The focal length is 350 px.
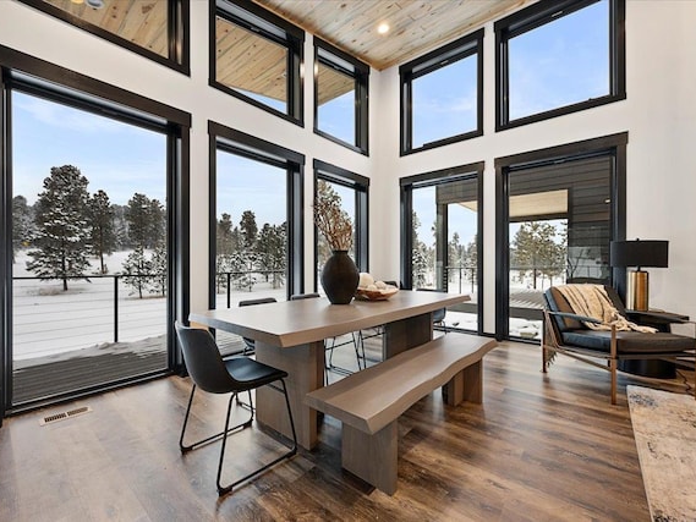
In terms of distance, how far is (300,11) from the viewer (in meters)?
4.30

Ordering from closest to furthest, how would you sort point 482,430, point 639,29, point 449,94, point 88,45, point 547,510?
point 547,510 → point 482,430 → point 88,45 → point 639,29 → point 449,94

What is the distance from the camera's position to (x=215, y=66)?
366 cm

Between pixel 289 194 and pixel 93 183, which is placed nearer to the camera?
pixel 93 183

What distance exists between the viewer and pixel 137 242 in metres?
3.16

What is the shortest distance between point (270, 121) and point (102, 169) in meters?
1.95

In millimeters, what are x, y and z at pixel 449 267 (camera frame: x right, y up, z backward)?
(1511, -92, -5352)

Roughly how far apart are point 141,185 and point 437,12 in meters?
4.07

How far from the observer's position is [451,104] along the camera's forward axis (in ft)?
17.5

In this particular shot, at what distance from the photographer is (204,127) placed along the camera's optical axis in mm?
3510

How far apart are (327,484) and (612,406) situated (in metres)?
2.27

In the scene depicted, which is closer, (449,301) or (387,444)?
(387,444)

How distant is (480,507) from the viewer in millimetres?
1588

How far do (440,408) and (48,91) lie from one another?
3.81 metres

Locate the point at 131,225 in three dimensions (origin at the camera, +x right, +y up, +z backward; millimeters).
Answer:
(-1958, 320, -3114)

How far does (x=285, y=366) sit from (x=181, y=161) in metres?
2.28

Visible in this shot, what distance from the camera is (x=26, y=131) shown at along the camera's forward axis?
8.30ft

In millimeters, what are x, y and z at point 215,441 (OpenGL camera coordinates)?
(-797, -1090, -2096)

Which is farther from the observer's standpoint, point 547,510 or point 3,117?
point 3,117

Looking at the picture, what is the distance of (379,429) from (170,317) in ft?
8.47

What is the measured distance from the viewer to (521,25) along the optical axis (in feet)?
15.2

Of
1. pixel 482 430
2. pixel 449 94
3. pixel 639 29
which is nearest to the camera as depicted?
pixel 482 430

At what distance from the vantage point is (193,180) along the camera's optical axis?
11.2 feet
